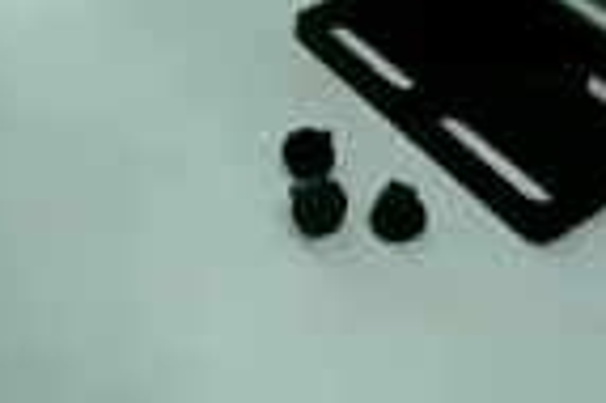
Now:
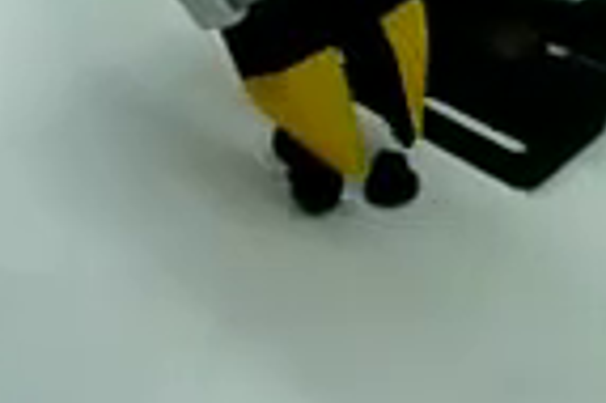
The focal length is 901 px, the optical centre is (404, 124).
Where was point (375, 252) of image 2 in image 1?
[377, 290]
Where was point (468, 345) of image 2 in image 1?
out of view
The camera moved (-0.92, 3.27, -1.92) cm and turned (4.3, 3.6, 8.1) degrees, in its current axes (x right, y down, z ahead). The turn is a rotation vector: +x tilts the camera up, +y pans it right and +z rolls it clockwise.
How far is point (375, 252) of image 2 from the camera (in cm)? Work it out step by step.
Match in image 1: (377, 290)
Lens distortion: small
Corrected for the turn = (377, 290) rotated by (-4.3, -3.6, -8.1) degrees = (348, 368)
Disparity in y = 368 - 252 = 116 px
Pixels from centre = 368 - 124 = 244 px
Depth = (focal length × move down - pixels from centre × move ahead) / disparity = (901 × 3.27 - 244 × (-1.92)) / 116 = (2946.27 - (-468.48)) / 116 = 3414.75 / 116 = 29.4 cm
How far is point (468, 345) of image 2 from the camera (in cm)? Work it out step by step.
Match in image 1: out of view, so can't triangulate
Depth by eye ≈ 25.3 cm
